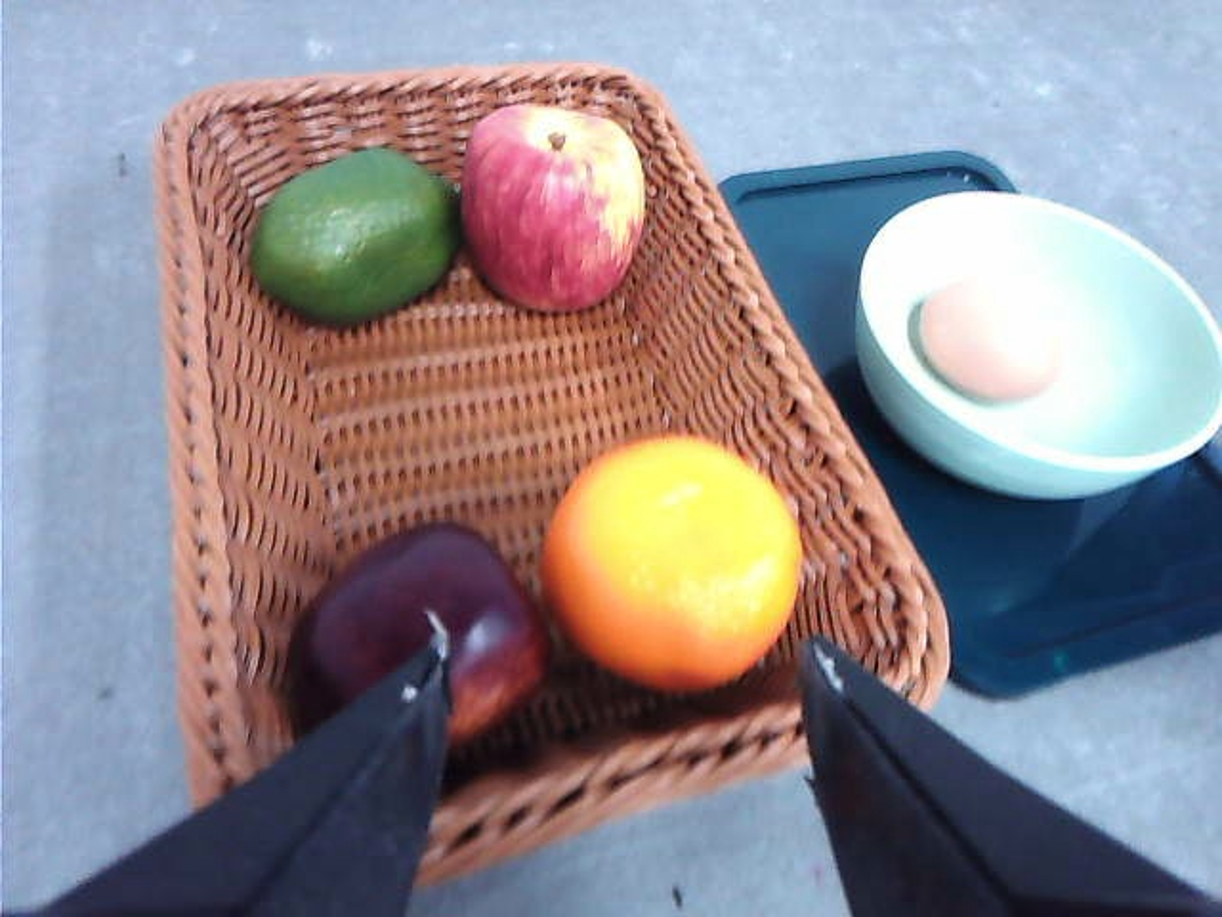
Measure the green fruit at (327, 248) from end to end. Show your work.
Real size ≈ 7.8 cm
Endpoints: (257, 276), (456, 198)
Size in the image = √((456 - 257)² + (276 - 198)²) = 214 px
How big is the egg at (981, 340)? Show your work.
Real size ≈ 6.3 cm
Endpoints: (919, 340), (1060, 340)
Size in the image = 1060 - 919 = 141 px
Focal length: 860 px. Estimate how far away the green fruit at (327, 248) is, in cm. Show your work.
Depth = focal length · real size / size in the image = 860 · 7.8 / 214 = 31.3 cm
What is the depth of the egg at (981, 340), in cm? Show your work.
Depth = focal length · real size / size in the image = 860 · 6.3 / 141 = 38.4 cm
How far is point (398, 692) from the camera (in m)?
0.108
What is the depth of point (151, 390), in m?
0.328
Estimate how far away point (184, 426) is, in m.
0.248
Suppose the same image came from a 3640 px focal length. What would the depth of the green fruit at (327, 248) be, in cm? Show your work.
Depth = focal length · real size / size in the image = 3640 · 7.8 / 214 = 132.7 cm
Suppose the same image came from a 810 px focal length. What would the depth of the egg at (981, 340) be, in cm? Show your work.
Depth = focal length · real size / size in the image = 810 · 6.3 / 141 = 36.2 cm
